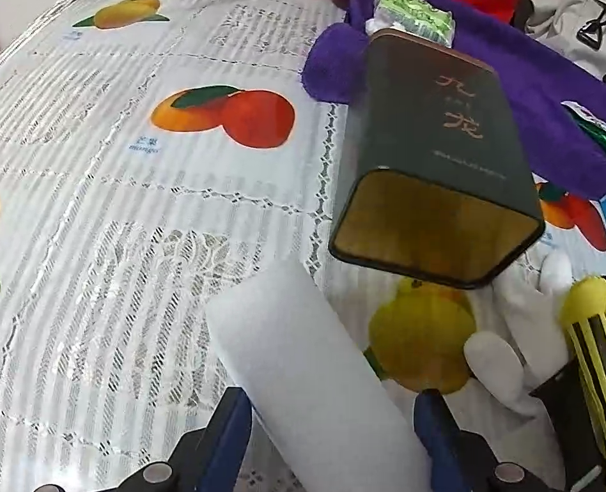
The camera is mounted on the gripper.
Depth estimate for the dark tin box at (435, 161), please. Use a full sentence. The z-distance from the camera to the dark tin box at (435, 161) is 134 mm.
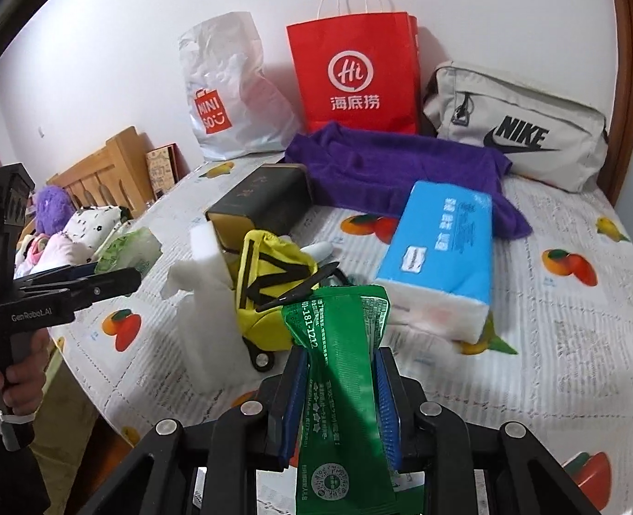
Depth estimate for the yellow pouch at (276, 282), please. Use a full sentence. The z-distance from the camera to the yellow pouch at (276, 282) is 229 mm.
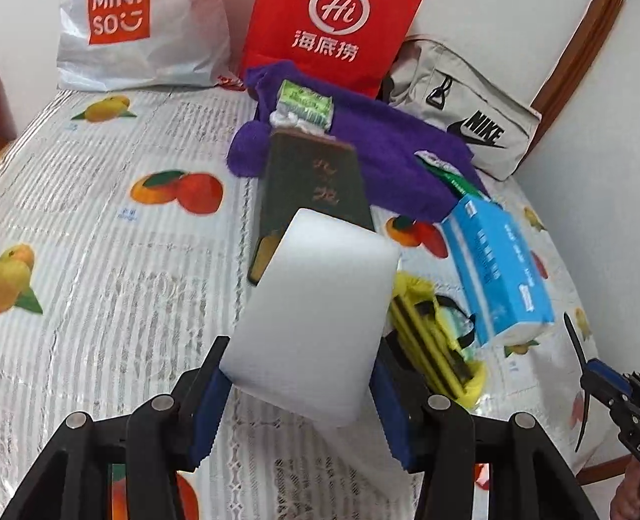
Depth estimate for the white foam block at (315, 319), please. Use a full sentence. The z-distance from the camera to the white foam block at (315, 319) is 107 mm.
